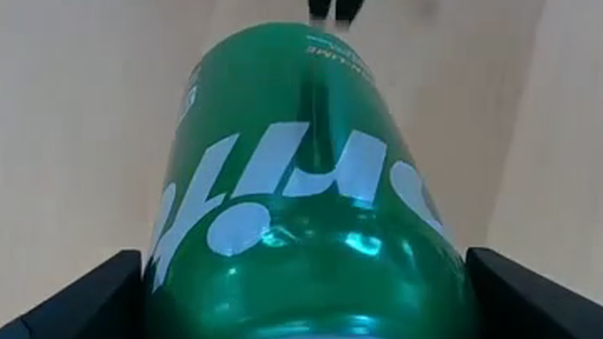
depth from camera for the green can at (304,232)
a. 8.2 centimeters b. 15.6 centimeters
a
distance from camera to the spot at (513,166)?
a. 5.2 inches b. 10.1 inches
b
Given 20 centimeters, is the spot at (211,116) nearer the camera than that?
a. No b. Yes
b
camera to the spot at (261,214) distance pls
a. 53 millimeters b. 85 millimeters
b
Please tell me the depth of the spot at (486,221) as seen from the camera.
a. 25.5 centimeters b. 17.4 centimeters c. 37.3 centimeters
a
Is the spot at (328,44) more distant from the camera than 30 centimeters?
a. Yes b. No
b
